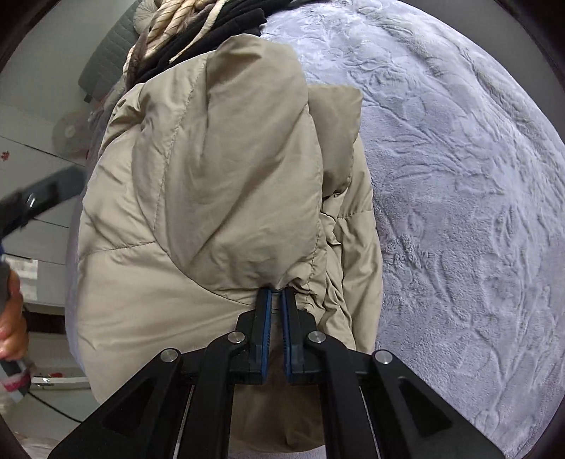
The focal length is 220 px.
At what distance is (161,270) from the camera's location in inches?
4.53

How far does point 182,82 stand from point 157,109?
2.5 cm

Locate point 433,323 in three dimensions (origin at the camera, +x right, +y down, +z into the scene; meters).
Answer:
(0.092, 0.048, 0.096)

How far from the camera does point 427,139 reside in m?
0.118

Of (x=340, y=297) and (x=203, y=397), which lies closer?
(x=203, y=397)

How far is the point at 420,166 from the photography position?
12.3 cm

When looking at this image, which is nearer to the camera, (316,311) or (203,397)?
(203,397)

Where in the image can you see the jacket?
(211, 176)

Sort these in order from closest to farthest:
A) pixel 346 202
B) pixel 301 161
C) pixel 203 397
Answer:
pixel 203 397 → pixel 301 161 → pixel 346 202

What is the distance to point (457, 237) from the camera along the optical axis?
0.100 meters

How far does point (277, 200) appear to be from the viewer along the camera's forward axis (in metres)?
0.100

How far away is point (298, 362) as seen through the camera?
6.8 centimetres

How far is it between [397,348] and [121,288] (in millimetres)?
173

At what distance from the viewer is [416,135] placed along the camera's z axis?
0.124 metres

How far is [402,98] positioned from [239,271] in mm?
181

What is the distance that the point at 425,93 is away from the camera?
0.369 ft

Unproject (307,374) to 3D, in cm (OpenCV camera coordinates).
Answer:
(1.0, 4.6, 6.5)

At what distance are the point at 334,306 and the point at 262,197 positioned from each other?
0.216ft
